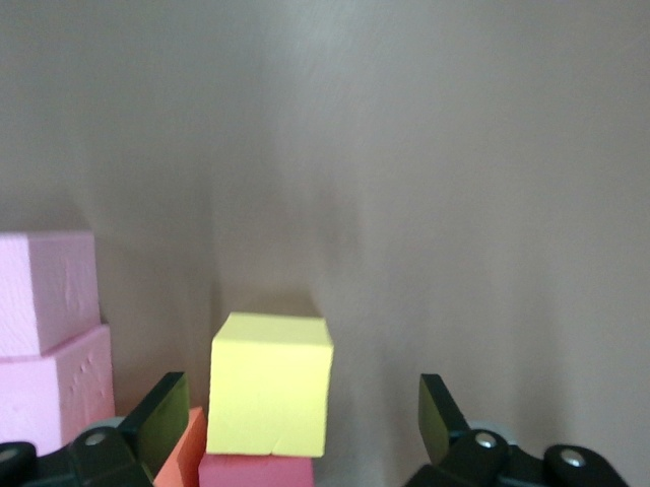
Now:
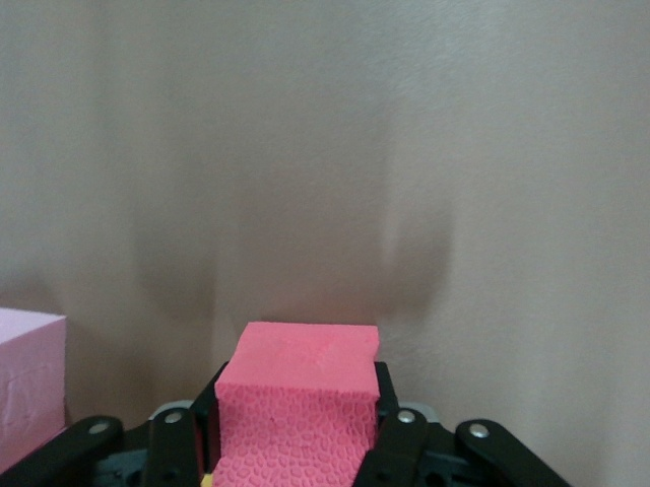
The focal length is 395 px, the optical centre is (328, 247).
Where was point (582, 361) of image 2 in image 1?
[471, 202]
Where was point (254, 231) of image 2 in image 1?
[235, 144]
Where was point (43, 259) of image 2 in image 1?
[70, 189]
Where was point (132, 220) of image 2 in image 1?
[141, 149]
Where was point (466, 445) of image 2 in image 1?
on the gripper
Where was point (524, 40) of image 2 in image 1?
out of view
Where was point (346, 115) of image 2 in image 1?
[288, 55]
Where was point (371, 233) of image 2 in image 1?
[318, 134]
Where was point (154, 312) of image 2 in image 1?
[166, 217]
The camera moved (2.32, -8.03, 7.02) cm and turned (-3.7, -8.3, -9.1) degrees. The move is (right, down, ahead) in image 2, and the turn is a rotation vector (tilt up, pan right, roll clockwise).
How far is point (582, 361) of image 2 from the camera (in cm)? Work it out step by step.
Match in image 1: (471, 202)
Lens distortion: small
Without the rotation = (471, 202) rotated by (3.7, 8.3, 9.1) degrees = (549, 202)
Disparity in y = 202 - 361 = -159 px
Pixels from centre = 202 - 247 = -45 px
Depth = (focal length · move down - pixels from centre · move ahead) / disparity = (395 · (-8.03) - (-45) · 7.02) / (-159) = (-3171.85 - (-315.9)) / (-159) = -2855.95 / (-159) = 18.0 cm
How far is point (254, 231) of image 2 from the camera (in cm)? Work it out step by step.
Match in image 1: (235, 144)
Lens distortion: small
Without the rotation = (235, 144) rotated by (3.7, 8.3, 9.1) degrees = (312, 110)
Disparity in y = 110 - 231 = -121 px
Pixels from centre = 110 - 247 = -137 px
Depth = (focal length · move down - pixels from centre · move ahead) / disparity = (395 · (-8.03) - (-137) · 7.02) / (-121) = (-3171.85 - (-961.74)) / (-121) = -2210.11 / (-121) = 18.3 cm
